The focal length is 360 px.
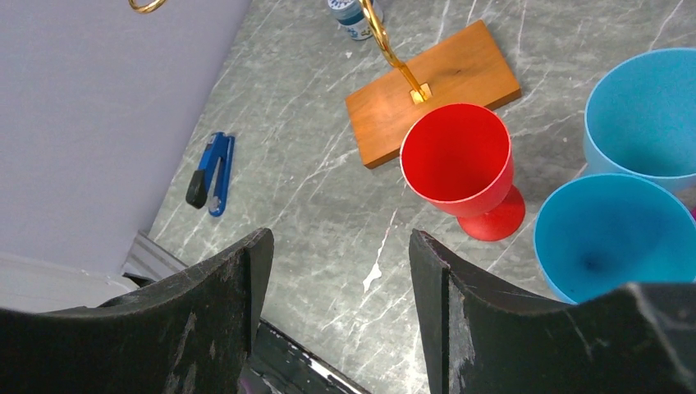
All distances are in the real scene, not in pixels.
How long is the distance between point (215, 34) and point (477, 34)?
0.552 m

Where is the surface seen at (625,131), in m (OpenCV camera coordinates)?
(0.214, -0.050, 0.278)

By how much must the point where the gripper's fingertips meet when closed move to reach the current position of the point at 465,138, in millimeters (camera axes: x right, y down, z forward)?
(103, -68, 160)

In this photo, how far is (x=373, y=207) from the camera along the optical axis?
1.573 feet

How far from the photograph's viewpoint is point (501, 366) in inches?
2.41

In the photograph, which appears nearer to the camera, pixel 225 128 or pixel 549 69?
pixel 549 69

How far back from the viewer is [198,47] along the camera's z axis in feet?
2.368

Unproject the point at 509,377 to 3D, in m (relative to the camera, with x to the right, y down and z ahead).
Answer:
(0.027, 0.031, 0.061)

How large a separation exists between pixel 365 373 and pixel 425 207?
0.698 ft

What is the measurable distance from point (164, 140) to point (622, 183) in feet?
2.461

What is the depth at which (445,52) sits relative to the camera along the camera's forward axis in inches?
18.36

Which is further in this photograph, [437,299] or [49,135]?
[49,135]

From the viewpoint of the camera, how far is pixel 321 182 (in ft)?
1.751

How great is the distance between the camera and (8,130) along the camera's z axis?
1.741ft

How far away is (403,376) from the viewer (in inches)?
15.78

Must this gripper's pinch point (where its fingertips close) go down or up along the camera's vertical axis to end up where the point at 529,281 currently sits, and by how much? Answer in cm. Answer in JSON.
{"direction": "down", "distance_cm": 7.1}

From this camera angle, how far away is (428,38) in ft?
1.679

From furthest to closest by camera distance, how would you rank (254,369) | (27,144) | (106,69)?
(106,69) → (27,144) → (254,369)

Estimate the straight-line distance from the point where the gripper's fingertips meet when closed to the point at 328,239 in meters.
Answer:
0.356

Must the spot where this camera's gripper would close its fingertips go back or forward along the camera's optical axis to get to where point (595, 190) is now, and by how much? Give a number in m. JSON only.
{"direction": "forward", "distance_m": 0.082}

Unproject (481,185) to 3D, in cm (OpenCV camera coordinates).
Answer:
(12.9, -1.0, 36.1)

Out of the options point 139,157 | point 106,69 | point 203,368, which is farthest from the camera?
point 139,157

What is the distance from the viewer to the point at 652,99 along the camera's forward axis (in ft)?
0.826

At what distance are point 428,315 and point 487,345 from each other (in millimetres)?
49

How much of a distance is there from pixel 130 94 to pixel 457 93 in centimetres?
57.9

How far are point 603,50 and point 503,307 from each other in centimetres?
44.7

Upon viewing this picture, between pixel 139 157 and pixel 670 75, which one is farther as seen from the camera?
pixel 139 157
